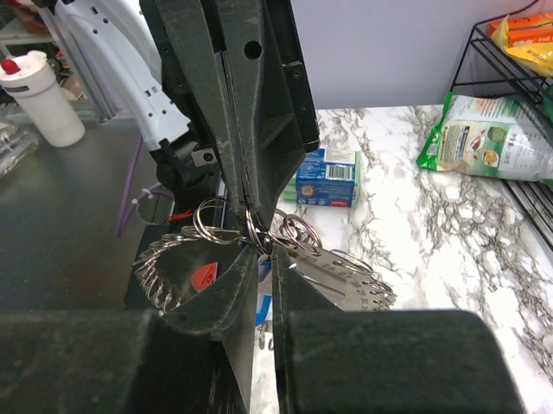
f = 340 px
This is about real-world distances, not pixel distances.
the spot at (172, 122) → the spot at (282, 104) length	317 mm
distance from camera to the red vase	Can't see any red vase
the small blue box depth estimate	520 mm
